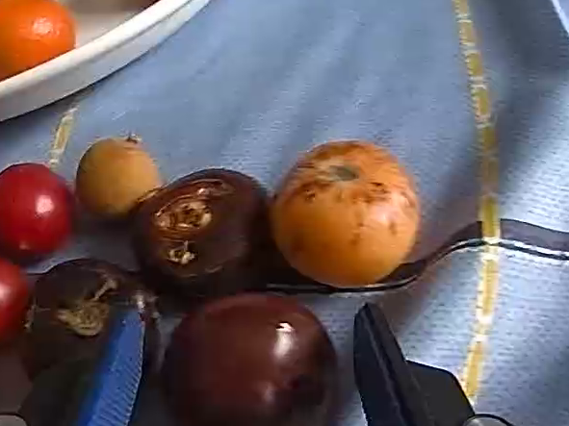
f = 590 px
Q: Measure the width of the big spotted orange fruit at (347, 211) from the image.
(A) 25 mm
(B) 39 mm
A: (B)
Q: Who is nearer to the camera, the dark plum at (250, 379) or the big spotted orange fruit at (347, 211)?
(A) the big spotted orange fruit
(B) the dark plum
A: (B)
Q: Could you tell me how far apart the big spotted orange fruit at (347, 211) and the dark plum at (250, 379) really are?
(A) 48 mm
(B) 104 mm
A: (A)
